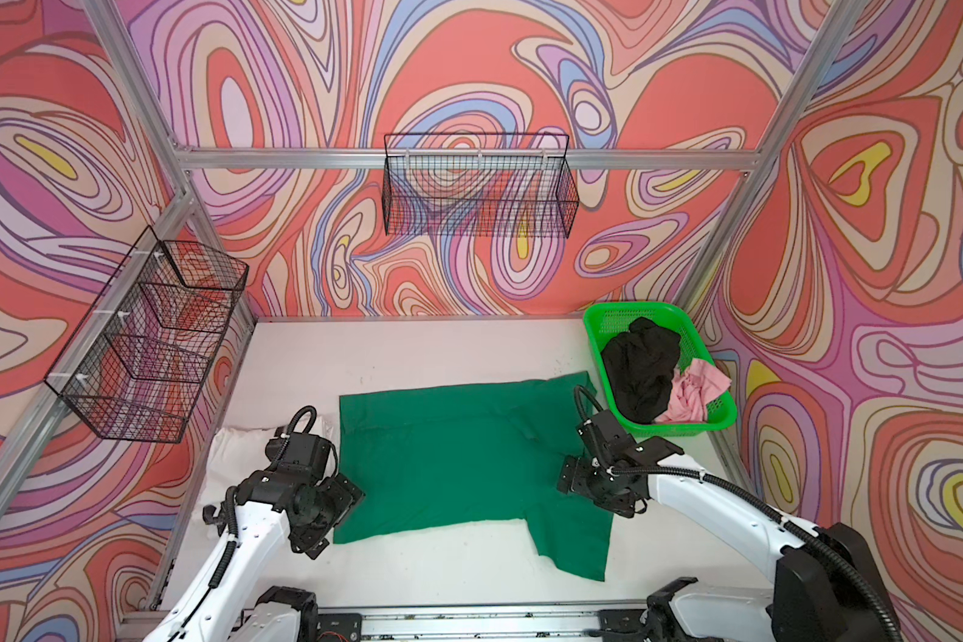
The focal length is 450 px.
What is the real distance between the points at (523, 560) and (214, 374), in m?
0.833
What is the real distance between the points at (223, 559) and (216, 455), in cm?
48.6
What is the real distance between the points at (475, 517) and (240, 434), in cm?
51.8
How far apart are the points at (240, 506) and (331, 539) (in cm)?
35.2
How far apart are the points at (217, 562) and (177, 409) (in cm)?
36.2
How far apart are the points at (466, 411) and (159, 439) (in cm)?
60.3
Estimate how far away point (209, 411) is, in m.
1.071
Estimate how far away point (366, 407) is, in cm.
104.1
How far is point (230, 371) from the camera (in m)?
1.177
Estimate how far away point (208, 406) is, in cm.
106.6
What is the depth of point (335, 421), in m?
1.032
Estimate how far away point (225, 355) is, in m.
1.166
